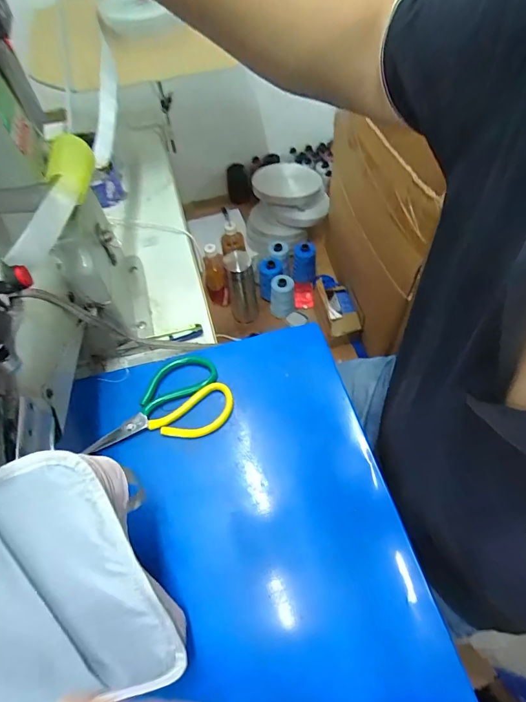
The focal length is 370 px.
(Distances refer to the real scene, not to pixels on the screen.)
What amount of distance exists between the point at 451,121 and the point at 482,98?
3.0 cm

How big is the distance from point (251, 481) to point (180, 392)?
0.467ft

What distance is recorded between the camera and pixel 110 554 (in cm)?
26.3

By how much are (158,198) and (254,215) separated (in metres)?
0.471

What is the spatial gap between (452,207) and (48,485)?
0.380m

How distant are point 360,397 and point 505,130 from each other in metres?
0.417

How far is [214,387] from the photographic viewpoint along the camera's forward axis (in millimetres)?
458

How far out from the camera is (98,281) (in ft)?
1.440

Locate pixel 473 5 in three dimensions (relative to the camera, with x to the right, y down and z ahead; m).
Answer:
(0.138, -0.224, 0.270)

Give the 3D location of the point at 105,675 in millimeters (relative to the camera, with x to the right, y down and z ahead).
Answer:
(-130, 267, 274)

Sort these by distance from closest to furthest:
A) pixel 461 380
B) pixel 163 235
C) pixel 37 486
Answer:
pixel 37 486
pixel 461 380
pixel 163 235

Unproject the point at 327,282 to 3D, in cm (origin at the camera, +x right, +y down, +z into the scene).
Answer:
(18.7, -19.1, 110.2)

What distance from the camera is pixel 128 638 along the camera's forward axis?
0.276 meters

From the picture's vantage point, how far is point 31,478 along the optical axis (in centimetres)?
24.6

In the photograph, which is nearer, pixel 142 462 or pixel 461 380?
pixel 461 380

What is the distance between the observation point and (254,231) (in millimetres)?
1159

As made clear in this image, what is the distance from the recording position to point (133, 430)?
0.437 meters

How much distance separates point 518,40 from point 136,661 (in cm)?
51.9

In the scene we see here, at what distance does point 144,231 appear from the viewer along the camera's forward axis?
0.673 metres

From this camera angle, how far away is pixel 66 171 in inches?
15.44

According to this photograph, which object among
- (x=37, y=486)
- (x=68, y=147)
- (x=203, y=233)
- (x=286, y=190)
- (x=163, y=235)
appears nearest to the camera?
(x=37, y=486)

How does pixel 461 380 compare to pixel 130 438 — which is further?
pixel 130 438
